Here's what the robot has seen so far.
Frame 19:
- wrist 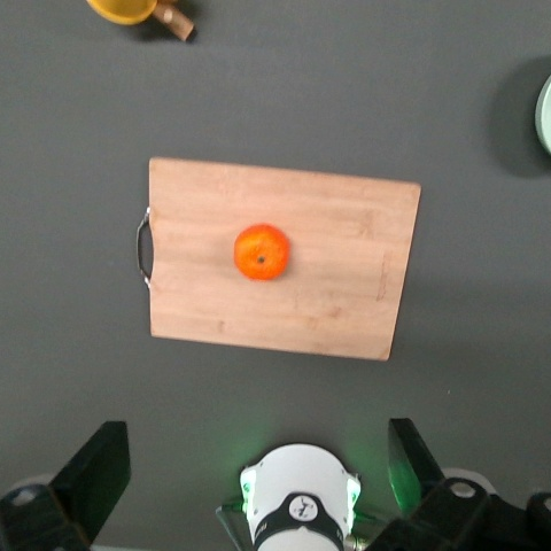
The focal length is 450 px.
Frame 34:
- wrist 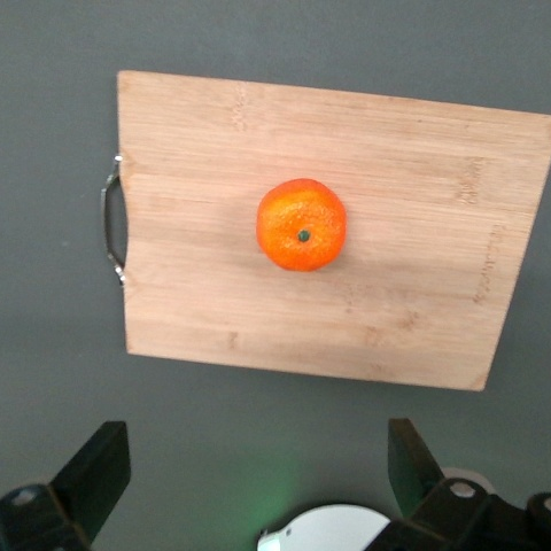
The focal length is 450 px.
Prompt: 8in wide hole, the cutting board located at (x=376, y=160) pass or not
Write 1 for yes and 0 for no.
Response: 0

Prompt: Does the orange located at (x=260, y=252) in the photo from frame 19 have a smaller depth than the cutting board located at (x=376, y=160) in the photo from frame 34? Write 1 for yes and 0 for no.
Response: 0

